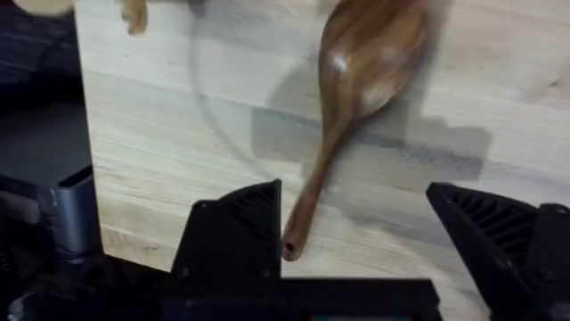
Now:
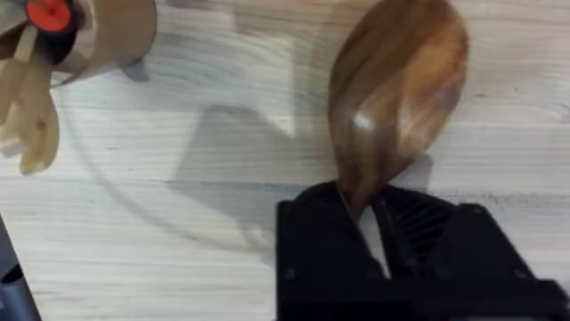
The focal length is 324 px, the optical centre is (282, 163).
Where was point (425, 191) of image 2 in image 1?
[397, 140]
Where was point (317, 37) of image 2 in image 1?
[330, 0]
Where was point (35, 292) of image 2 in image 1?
[95, 166]
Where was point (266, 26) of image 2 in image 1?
out of view
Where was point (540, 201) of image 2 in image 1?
[491, 167]
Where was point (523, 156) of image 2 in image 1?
[480, 125]
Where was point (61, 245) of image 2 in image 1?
[122, 132]
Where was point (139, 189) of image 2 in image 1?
[184, 98]
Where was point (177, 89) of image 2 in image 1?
[224, 25]
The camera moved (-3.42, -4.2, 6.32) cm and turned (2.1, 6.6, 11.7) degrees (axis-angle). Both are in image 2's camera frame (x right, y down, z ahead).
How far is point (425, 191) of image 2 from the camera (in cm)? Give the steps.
In image 1: (397, 140)
Lens distortion: small
Corrected for the turn = (397, 140) rotated by (-2.1, -6.6, -11.7) degrees = (351, 134)
Parallax in x = 351 - 425 = -74 px
Pixels from centre = 351 - 282 = 69 px
Depth = (focal length * move right - pixels from centre * move ahead) / parallax = (324 * (-3.42) - 69 * 6.32) / (-74) = (-1108.08 - 436.08) / (-74) = -1544.16 / (-74) = 20.9 cm
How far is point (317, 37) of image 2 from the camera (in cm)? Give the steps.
In image 1: (330, 0)
Lens distortion: small
Corrected for the turn = (330, 0) rotated by (-2.1, -6.6, -11.7) degrees = (260, 13)
Parallax in x = 260 - 317 = -57 px
Pixels from centre = 260 - 282 = -22 px
Depth = (focal length * move right - pixels from centre * move ahead) / parallax = (324 * (-3.42) - (-22) * 6.32) / (-57) = (-1108.08 - (-139.04)) / (-57) = -969.04 / (-57) = 17.0 cm
